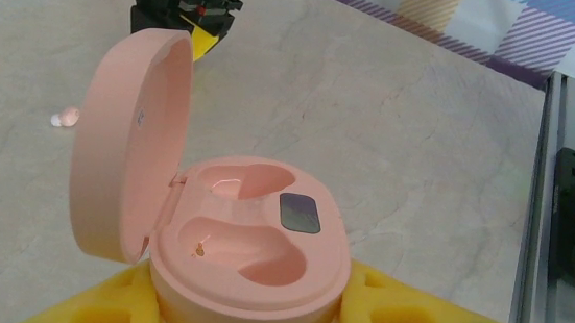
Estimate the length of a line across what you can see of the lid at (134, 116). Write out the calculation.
Actual span ≈ 4.8 cm
Endpoints: (106, 257), (152, 30)
Apparent span = √((152 − 106)² + (257 − 30)²) = 232 px
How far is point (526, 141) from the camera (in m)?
0.499
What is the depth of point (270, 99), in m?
0.476
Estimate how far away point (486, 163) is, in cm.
45.8
